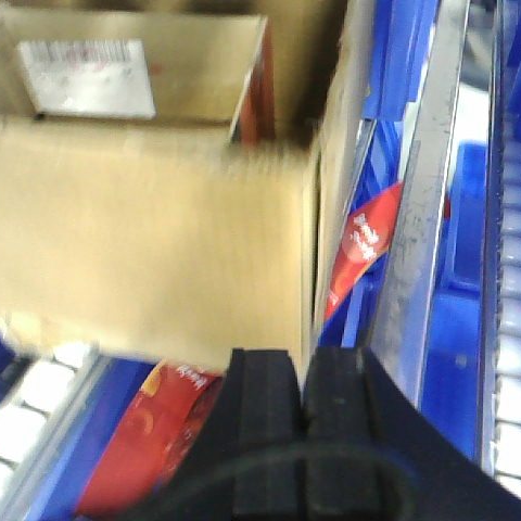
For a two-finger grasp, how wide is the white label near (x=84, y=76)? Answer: Best guess: 59 millimeters.
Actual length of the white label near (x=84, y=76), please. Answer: Roughly 96 millimeters.
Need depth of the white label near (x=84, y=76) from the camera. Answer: The white label near (x=84, y=76) sits about 405 millimeters away.
